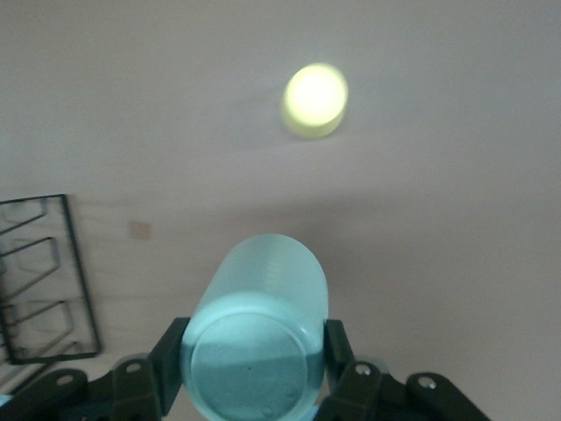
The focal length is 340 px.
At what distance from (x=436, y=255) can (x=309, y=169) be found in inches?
7.65

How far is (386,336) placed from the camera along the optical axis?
17.67 inches

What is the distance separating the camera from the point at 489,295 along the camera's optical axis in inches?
17.02

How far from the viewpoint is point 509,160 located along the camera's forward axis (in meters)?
0.403

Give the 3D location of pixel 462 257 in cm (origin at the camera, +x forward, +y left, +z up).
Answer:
(42.6, -22.7, -5.8)

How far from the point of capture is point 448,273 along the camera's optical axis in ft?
1.411

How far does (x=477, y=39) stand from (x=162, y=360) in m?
0.448

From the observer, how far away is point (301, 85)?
0.318 metres

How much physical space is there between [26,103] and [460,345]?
2.089 ft

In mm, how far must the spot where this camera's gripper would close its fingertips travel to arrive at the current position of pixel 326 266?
281

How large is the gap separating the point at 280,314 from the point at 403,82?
0.358 meters

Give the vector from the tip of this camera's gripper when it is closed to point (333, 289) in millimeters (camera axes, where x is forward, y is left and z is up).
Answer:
(278, -77, -42)

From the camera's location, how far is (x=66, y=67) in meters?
0.408

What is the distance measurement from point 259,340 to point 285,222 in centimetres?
30.6

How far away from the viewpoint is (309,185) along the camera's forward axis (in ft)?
1.377

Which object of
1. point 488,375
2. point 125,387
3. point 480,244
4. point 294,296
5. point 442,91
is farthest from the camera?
point 488,375

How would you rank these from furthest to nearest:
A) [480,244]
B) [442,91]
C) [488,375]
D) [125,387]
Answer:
[488,375] → [480,244] → [442,91] → [125,387]

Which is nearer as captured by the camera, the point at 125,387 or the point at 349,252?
the point at 125,387

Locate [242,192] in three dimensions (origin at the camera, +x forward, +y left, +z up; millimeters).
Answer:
(425, 50, 24)

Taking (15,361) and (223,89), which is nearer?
(223,89)

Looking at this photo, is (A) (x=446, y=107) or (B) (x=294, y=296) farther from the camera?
(A) (x=446, y=107)

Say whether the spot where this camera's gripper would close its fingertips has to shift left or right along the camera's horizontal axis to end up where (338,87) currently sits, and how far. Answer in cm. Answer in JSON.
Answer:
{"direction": "right", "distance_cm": 6.4}

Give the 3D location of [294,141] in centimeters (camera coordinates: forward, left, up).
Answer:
(41.2, -1.4, 8.5)

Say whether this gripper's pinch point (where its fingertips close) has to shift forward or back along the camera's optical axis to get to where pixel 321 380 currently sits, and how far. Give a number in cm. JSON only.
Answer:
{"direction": "back", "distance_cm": 3.3}

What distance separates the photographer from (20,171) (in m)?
0.433

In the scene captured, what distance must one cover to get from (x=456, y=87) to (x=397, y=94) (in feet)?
0.223

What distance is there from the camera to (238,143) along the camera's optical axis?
1.361ft
